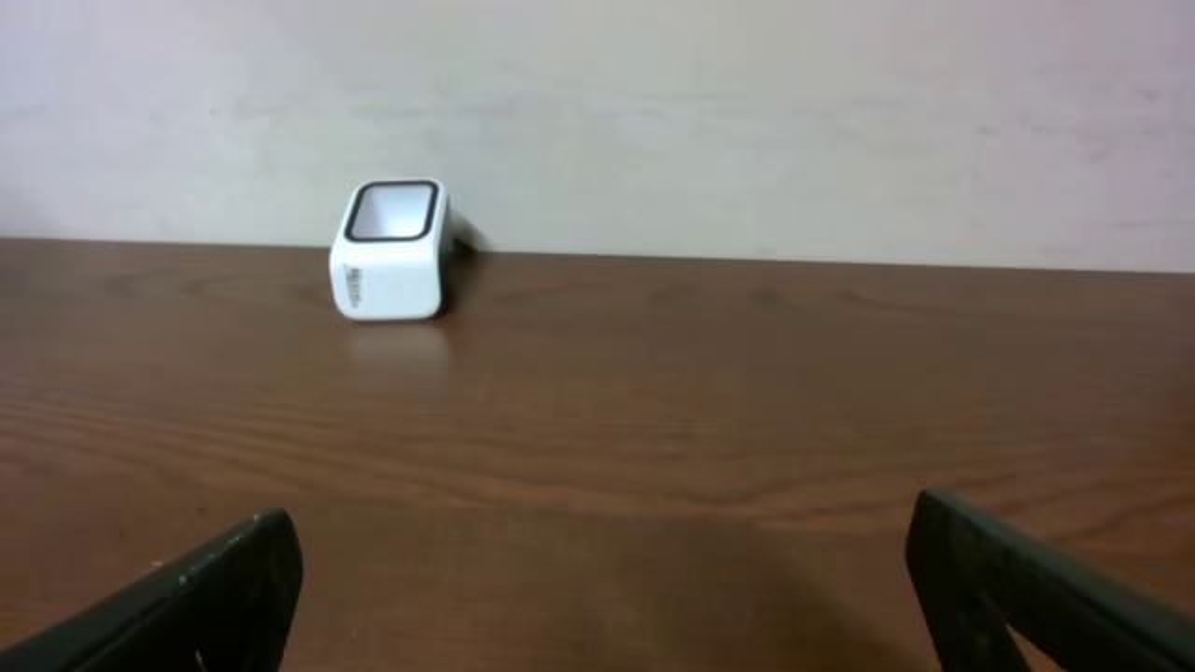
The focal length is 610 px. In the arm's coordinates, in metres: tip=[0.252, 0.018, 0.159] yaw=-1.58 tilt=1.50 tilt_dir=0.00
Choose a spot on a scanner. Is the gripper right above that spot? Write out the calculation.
Scanner: at (391, 251)
Going straight down, the gripper lands: below the picture
Offset right in the picture ≈ -0.161 m
Offset up in the picture ≈ 0.375 m
Picture right, in the arm's axes = (cos(yaw), sin(yaw)) = (cos(-1.58), sin(-1.58)) = (-0.009, -1.000)
Picture up, in the arm's axes = (-sin(yaw), cos(yaw)) = (1.000, -0.009)
Move = offset right × picture right + offset up × picture up = -0.161 × (-0.009, -1.000) + 0.375 × (1.000, -0.009) = (0.376, 0.158) m
Target = tip + move = (0.252, 0.018) + (0.376, 0.158) = (0.628, 0.176) m
Distance to move = √(0.376² + 0.158²) = 0.408 m
Lined up (within 0.02 m)? 0.408 ≥ 0.02, so no
